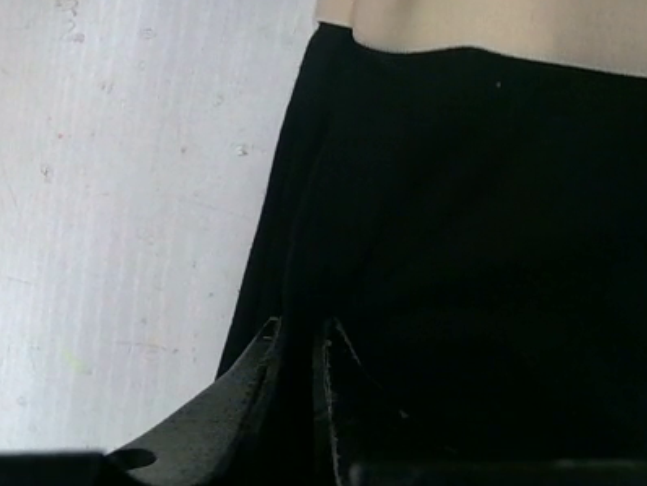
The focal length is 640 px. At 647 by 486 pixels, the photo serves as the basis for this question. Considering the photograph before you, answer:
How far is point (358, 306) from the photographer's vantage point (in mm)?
145

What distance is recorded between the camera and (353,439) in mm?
80

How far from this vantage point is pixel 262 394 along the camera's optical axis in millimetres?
97

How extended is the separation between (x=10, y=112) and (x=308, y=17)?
8.1cm

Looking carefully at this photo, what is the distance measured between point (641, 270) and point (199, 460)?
9.8 cm

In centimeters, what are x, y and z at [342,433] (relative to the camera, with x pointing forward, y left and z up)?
(8.2, -0.2, -2.4)

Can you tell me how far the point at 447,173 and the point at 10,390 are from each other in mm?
130

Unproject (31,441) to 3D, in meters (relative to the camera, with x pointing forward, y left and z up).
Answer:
(0.174, 0.079, -0.054)

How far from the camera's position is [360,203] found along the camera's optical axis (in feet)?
0.462

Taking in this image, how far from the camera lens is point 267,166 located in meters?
0.151

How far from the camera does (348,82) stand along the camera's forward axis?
140 millimetres

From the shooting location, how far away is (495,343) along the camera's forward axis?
13.8 centimetres

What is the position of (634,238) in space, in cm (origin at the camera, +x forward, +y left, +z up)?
(12.6, -6.3, 0.1)

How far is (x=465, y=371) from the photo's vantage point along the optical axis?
0.459 feet

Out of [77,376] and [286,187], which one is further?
[77,376]

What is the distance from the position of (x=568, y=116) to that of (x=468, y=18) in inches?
1.13

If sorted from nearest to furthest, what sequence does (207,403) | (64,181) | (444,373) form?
(207,403) → (444,373) → (64,181)

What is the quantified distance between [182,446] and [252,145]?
87 mm

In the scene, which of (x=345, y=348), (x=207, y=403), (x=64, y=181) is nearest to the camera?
(x=207, y=403)

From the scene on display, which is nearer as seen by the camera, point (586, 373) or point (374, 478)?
point (374, 478)

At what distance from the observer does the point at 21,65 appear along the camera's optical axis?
16.0cm

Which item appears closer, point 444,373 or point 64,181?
point 444,373

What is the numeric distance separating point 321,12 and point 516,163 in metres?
0.056
